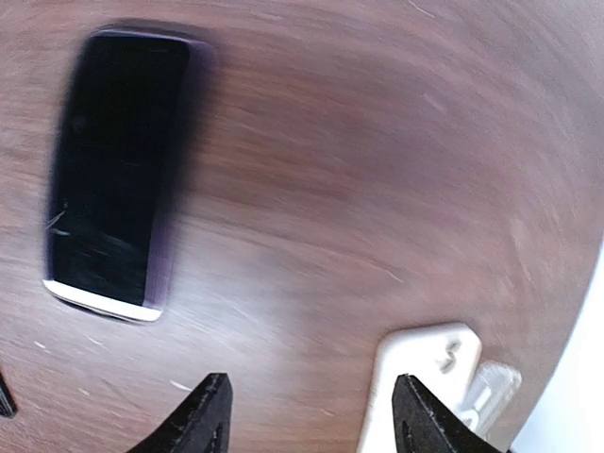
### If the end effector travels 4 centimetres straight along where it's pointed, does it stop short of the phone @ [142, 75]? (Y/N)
Y.

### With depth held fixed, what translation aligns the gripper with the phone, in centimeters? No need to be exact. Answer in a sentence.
You point straight at the phone after moving 8 centimetres to the left and 10 centimetres up.

